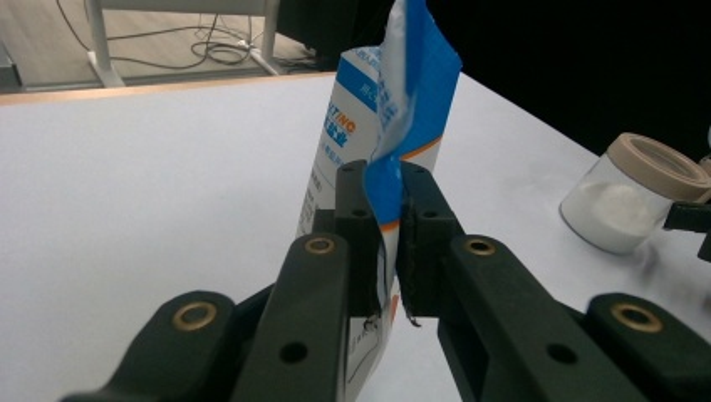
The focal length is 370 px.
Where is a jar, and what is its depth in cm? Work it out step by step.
Location: (643, 176)
Endpoints: (595, 244), (676, 151)
Apparent size = sqrt((676 - 595)^2 + (244 - 151)^2) = 123 px
Physical size ≈ 11.2 cm
Distance = focal length * physical size / apparent size = 370 * 11.2 / 123 = 33.7 cm
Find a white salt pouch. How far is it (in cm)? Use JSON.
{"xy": [396, 76], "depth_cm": 8.8}
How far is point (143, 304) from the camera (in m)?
0.194
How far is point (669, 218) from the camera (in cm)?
29.8
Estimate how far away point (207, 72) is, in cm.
174.8
